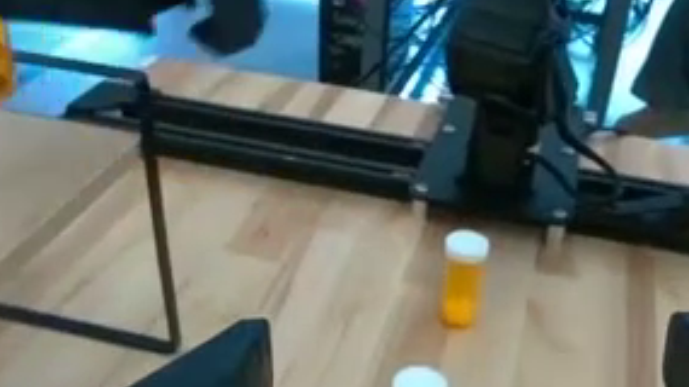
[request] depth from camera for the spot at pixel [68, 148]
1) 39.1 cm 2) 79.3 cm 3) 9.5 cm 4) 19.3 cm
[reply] 1) 39.1 cm
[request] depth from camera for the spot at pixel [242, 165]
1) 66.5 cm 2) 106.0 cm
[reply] 1) 66.5 cm
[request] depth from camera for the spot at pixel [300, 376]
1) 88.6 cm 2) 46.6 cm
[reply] 2) 46.6 cm
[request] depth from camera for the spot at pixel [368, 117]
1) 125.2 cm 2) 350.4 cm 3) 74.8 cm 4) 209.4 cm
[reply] 3) 74.8 cm
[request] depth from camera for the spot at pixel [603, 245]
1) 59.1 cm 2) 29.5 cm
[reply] 1) 59.1 cm
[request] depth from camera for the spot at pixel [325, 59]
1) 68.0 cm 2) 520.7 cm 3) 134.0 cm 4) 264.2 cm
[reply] 4) 264.2 cm
